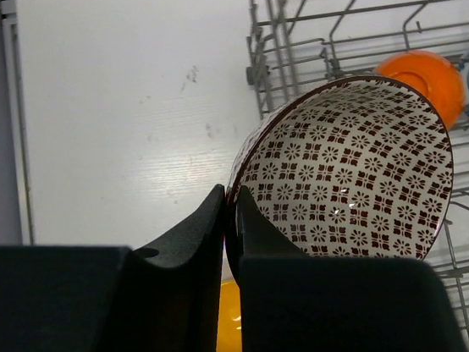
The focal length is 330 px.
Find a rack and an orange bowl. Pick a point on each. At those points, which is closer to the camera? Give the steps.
Rack: at (317, 58), depth ≈ 48.0 cm
Orange bowl: at (426, 71), depth ≈ 36.3 cm
Depths: 36.3 < 48.0
Closer to the camera: orange bowl
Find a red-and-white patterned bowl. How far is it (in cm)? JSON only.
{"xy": [346, 168], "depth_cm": 19.0}
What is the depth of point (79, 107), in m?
0.471
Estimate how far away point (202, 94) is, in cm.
47.9
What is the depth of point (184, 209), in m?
0.462
